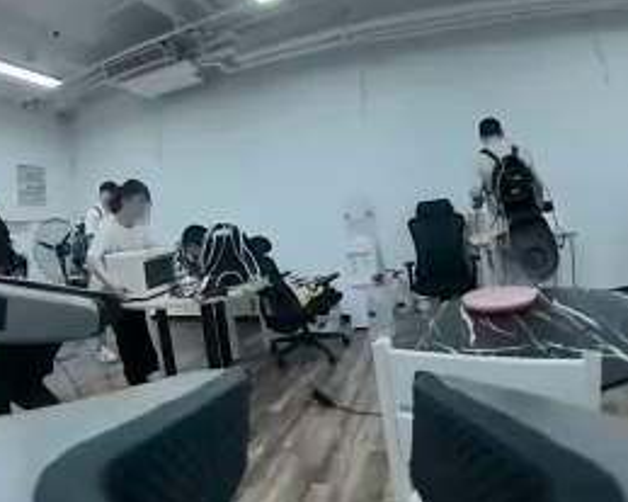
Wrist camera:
Input: Of the white chair @ (517, 372) and pixel (367, 316), which has the smaller depth?
(a) the white chair @ (517, 372) (b) pixel (367, 316)
Output: (a) the white chair @ (517, 372)
Input: depth of pixel (144, 66)
(a) 21.6 ft (b) 11.1 ft (c) 81.8 ft (d) 42.0 ft
Output: (b) 11.1 ft
Input: Tell me the distance between the camera and pixel (377, 481).
(a) 1.0 ft (b) 2.2 ft (c) 4.6 ft (d) 9.6 ft
Output: (c) 4.6 ft
Input: Now find how far pixel (345, 8) is from the white chair @ (517, 372).
(a) 6.0 ft (b) 13.0 ft (c) 27.9 ft
Output: (b) 13.0 ft
